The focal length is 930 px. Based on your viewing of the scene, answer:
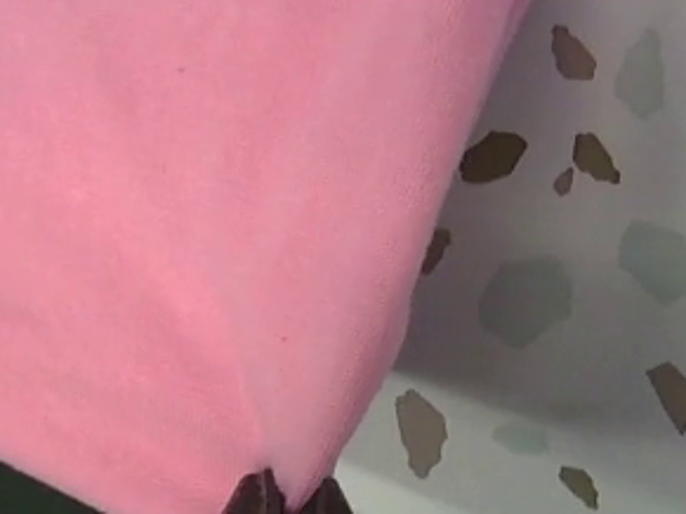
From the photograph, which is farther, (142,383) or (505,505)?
(505,505)

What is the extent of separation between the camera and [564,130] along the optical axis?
167mm

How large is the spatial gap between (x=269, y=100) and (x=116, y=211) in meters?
0.037

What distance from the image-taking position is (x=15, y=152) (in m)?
0.188

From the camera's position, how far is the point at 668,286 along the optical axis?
165 millimetres

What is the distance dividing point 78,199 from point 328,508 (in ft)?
0.300

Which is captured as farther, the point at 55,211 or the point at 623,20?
the point at 55,211

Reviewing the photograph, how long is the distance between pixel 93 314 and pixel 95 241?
1.4 centimetres

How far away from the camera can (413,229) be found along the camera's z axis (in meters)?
0.139

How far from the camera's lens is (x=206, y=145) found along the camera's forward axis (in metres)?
0.173

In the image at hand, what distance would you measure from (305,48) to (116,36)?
0.136ft

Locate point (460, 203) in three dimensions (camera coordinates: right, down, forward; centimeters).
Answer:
(2.2, -1.0, 18.1)

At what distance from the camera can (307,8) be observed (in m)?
0.166

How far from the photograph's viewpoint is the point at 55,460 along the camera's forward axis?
0.569ft

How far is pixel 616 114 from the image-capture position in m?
0.161

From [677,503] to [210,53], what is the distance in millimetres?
122

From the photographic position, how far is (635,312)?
0.169 m

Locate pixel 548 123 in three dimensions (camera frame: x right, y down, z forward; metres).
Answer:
(0.036, -0.023, 0.168)

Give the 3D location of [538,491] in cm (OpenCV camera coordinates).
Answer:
(4.1, 4.9, 19.0)
